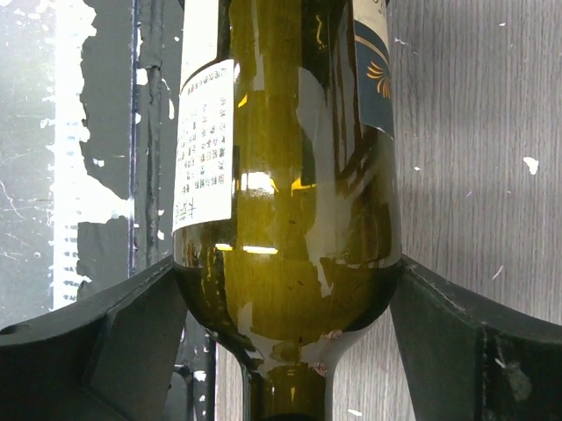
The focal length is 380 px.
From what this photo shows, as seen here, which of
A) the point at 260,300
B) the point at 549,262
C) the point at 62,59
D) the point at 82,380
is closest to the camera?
the point at 82,380

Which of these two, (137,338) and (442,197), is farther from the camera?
(442,197)

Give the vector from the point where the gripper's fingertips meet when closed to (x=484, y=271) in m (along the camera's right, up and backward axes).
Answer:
(0.118, -0.016, -0.069)

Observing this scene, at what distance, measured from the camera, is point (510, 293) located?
0.705ft

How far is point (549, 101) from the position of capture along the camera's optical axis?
0.209 meters

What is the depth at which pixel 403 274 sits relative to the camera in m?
0.122

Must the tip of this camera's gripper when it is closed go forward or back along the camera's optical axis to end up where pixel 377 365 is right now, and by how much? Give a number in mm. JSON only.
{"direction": "forward", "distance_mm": 86}

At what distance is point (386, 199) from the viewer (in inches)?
4.30

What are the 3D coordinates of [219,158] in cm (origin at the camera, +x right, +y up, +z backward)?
(-1.6, 1.4, -10.4)

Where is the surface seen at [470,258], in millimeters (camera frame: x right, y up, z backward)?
(113, -28, -221)

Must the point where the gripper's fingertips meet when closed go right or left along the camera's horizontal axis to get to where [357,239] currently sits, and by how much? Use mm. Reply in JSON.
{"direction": "right", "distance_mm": 18}

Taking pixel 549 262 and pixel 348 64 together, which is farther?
pixel 549 262

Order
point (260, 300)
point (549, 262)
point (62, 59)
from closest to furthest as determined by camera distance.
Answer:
point (260, 300) < point (549, 262) < point (62, 59)

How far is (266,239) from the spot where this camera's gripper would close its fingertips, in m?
0.054

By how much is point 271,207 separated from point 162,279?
4.4 centimetres

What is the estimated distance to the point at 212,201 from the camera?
0.103 metres

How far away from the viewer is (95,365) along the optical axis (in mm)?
78

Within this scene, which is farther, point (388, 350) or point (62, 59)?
point (62, 59)

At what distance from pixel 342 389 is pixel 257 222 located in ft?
0.615

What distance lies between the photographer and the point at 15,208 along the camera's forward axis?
0.983 feet

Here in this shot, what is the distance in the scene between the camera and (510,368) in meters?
0.062

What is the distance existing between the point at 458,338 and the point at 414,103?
0.584 feet

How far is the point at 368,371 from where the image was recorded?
0.236 m

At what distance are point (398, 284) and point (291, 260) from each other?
49mm

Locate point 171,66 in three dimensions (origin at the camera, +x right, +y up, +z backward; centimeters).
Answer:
(-7.6, 10.1, -26.8)

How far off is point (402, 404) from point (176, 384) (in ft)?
0.494

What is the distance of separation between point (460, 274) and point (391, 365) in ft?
0.232
